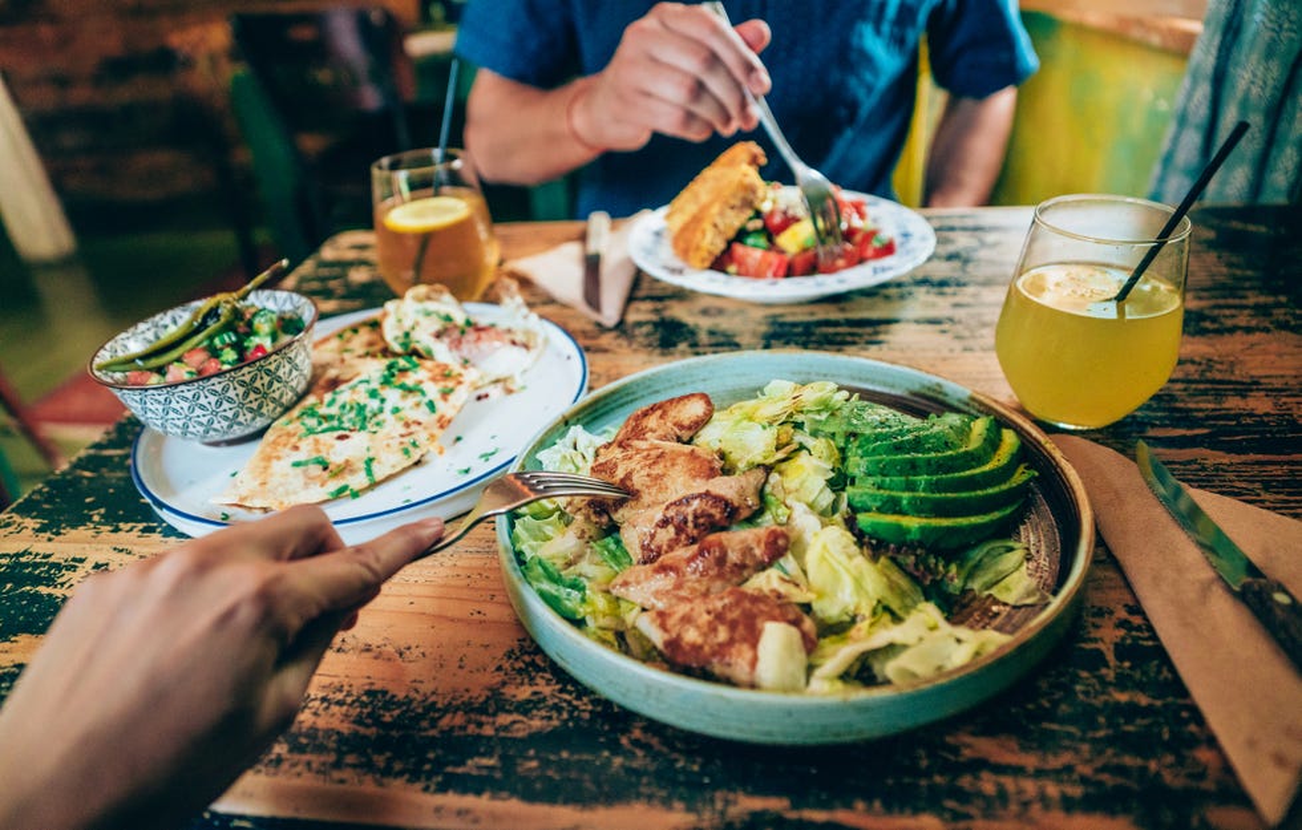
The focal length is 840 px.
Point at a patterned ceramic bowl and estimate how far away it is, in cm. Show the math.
Location: (221, 389)
Opposite edges: (91, 376), (311, 363)
Apparent span = √((311 - 91)² + (376 - 363)²) = 220 px
Actual span ≈ 12.2 cm
Depth = focal length × actual span / apparent span = 840 × 12.2 / 220 = 46.6 cm
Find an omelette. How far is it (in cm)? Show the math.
Location: (385, 397)
Opposite edges: (221, 503), (524, 304)
Apparent span = √((524 - 221)² + (503 - 304)²) = 363 px
Actual span ≈ 21.5 cm
Depth = focal length × actual span / apparent span = 840 × 21.5 / 363 = 49.8 cm
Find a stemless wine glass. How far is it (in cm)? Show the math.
Location: (1083, 314)
Opposite edges: (1059, 425), (1125, 197)
Apparent span = √((1125 - 1059)² + (425 - 197)²) = 237 px
Actual span ≈ 12.2 cm
Depth = focal length × actual span / apparent span = 840 × 12.2 / 237 = 43.2 cm
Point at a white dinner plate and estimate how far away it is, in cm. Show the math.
Location: (391, 498)
Opposite edges: (152, 502), (582, 395)
Apparent span = √((582 - 152)² + (502 - 395)²) = 443 px
Actual span ≈ 24.3 cm
Depth = focal length × actual span / apparent span = 840 × 24.3 / 443 = 46.1 cm
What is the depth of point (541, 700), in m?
0.33
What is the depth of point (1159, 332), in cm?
41.3
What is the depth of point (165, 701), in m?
0.26
